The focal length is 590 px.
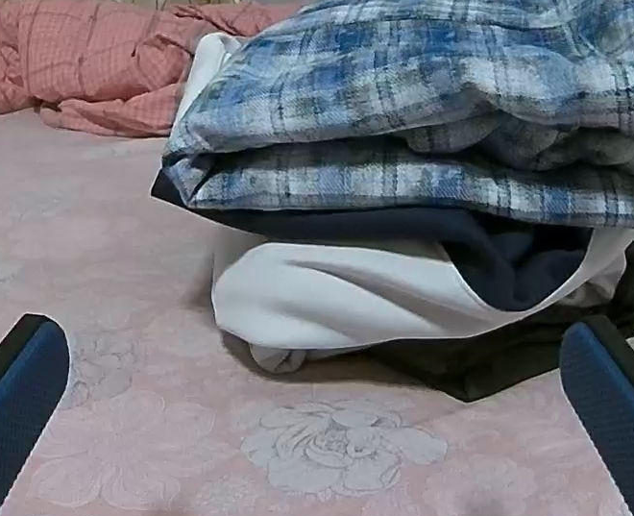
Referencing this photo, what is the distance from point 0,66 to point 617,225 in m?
1.035

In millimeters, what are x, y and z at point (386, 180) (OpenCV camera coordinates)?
(28, -31, 236)

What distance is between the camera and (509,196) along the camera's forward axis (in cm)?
22.7

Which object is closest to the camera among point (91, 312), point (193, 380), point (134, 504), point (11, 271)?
point (134, 504)

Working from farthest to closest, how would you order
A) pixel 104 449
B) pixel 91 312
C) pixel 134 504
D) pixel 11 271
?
pixel 11 271
pixel 91 312
pixel 104 449
pixel 134 504

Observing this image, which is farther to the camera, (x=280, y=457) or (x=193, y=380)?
(x=193, y=380)

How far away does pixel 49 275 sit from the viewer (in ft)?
1.339

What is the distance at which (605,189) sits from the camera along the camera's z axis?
0.224 meters

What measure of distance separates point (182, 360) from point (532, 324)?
0.186 metres

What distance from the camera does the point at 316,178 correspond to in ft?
0.798

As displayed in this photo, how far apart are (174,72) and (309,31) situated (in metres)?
0.623

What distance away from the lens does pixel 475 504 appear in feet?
0.704

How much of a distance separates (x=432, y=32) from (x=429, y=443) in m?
0.175

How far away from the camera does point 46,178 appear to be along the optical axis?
610mm

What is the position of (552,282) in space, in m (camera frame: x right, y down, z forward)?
(0.100, 0.013, 0.241)

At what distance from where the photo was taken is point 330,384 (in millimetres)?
298

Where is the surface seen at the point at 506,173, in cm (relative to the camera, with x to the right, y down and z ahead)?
(7.7, -3.2, 23.0)

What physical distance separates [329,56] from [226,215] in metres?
0.084

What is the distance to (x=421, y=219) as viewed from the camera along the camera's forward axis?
23.6cm

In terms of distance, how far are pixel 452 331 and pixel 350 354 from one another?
0.082 m

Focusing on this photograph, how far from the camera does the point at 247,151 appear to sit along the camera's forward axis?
25.3 centimetres

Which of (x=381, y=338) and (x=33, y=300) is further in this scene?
(x=33, y=300)

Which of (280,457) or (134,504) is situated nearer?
(134,504)
